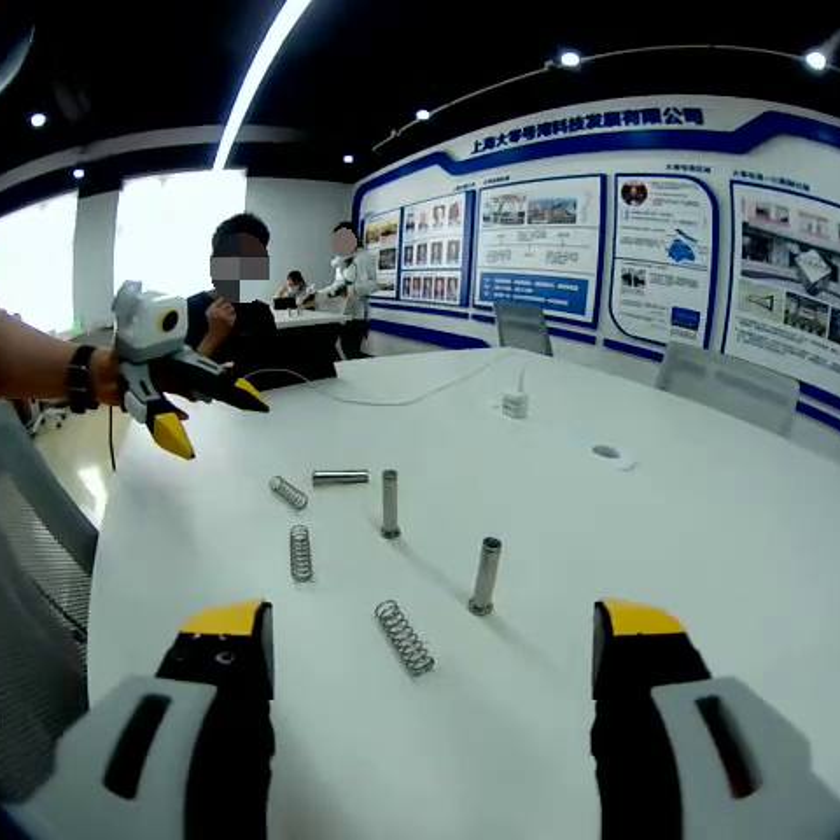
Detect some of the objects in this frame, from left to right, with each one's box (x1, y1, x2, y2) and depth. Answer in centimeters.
1. metal spring: [270, 476, 308, 509]; 33.3 cm
2. metal spring: [289, 525, 313, 583]; 26.0 cm
3. metal pin: [312, 469, 369, 486]; 36.4 cm
4. blue white poster: [362, 210, 401, 298]; 387.8 cm
5. metal spring: [374, 600, 436, 677]; 19.4 cm
6. metal pin: [382, 469, 401, 539]; 29.3 cm
7. blue white poster: [399, 192, 467, 306]; 320.5 cm
8. metal pin: [469, 537, 502, 616]; 21.8 cm
9. blue white poster: [474, 175, 604, 322]; 230.6 cm
10. gray mesh chair: [494, 303, 553, 357]; 207.6 cm
11. white power socket: [500, 392, 530, 420]; 56.5 cm
12. blue white poster: [611, 175, 716, 346]; 169.9 cm

